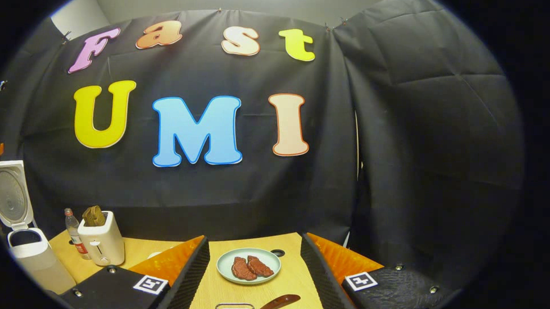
- Compute the depth of the spot at pixel 136,166 in camera coordinates. Tell me briefly.
- That's 0.570 metres.
- Can you measure the spot at pixel 333,150 to the spot at pixel 251,32? Tell me briefly.
- My estimate is 0.823 metres.
- Quick sanity check: the spot at pixel 296,278 more than 0.6 metres out from the camera?
- no
- in the picture how much farther away the spot at pixel 180,202 is than the spot at pixel 126,262
Tell me briefly.
- The gap is 0.274 metres.
- depth of the spot at pixel 351,77
Tell me briefly.
- Around 0.838 metres.
- Quick one: depth of the spot at pixel 251,32? Tell me briefly.
- Roughly 0.777 metres.
- How far from the camera would you say the spot at pixel 333,150 is? Tell me briefly.
- Depth: 0.833 metres.
